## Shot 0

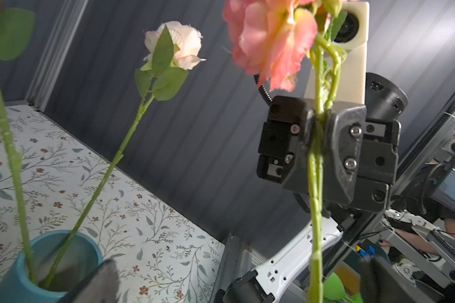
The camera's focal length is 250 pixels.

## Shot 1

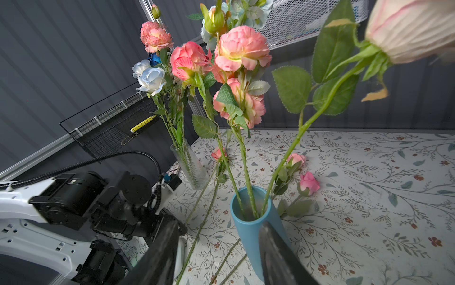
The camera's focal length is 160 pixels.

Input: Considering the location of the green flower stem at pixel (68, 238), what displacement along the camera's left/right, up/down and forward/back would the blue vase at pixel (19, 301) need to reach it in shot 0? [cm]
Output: right by 0.6 centimeters, then up by 2.8 centimeters, then forward by 5.1 centimeters
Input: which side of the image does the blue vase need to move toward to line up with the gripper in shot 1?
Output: left
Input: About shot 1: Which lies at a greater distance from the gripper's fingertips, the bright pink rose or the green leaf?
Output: the bright pink rose
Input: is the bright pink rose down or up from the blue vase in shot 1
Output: up
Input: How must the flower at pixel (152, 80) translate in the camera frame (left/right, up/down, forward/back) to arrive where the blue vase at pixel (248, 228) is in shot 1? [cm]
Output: right by 21.5 centimeters, then down by 26.9 centimeters, then back by 15.7 centimeters
